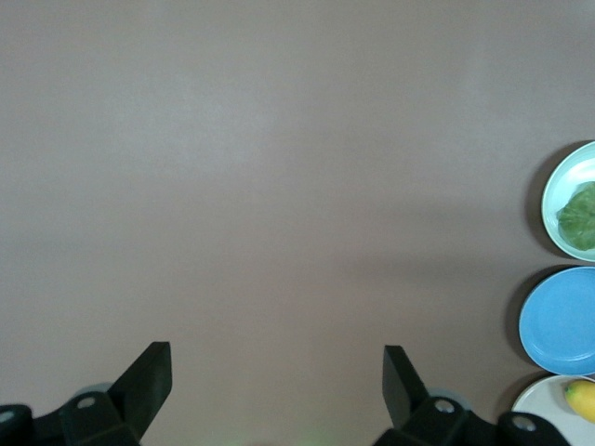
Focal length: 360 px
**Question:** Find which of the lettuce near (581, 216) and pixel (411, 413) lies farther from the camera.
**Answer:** the lettuce near (581, 216)

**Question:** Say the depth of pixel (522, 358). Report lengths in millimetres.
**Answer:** 613 mm

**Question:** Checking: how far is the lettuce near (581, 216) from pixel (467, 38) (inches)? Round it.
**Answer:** 13 in

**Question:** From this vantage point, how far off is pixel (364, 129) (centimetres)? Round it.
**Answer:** 54 cm

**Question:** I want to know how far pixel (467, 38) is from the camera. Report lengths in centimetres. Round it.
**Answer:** 52 cm

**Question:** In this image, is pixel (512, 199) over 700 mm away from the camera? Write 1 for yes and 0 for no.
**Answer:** 0

